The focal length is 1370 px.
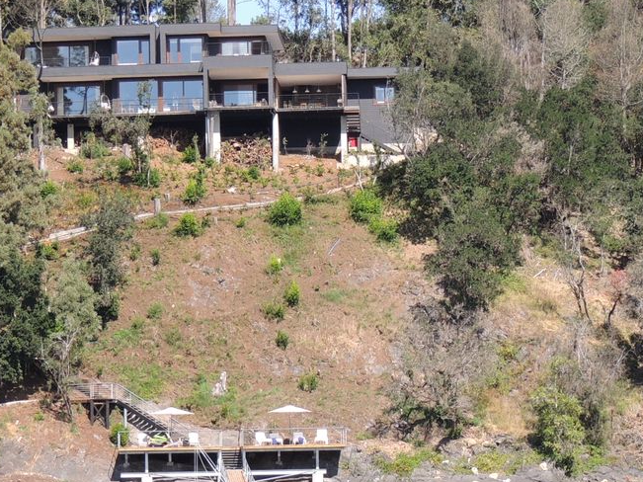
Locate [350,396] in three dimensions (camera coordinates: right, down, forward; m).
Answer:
(1.58, 8.62, 75.57)

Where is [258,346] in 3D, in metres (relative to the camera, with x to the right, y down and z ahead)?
(-3.64, 6.06, 78.48)

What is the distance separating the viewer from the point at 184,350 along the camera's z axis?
77500mm

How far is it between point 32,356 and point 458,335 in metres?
23.4

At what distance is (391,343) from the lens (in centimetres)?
7854

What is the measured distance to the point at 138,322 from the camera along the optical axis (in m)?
79.0

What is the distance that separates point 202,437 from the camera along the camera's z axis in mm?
70294

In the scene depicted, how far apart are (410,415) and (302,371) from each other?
8136mm

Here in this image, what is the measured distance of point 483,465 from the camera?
230ft

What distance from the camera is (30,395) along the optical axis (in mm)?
72654

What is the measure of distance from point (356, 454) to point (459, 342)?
28.8ft

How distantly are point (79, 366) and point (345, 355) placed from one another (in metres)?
15.1

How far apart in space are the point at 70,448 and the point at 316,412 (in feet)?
44.1

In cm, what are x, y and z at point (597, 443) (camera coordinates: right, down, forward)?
(1427, 1053, 7097)

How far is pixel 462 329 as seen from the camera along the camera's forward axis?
76839mm

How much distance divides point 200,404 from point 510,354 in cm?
1770

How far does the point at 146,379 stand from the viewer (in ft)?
246

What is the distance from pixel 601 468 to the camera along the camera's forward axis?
69.9 meters
